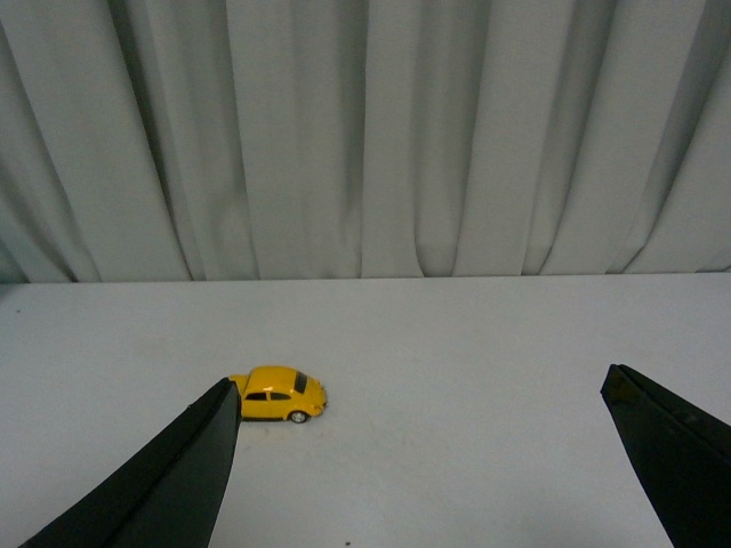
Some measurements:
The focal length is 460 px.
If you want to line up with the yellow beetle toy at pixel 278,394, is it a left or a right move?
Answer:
Left
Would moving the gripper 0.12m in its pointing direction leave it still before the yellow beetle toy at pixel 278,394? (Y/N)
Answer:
Y
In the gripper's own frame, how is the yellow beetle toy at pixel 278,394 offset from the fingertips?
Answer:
Left by 0.082m, down by 0.205m, forward by 0.206m
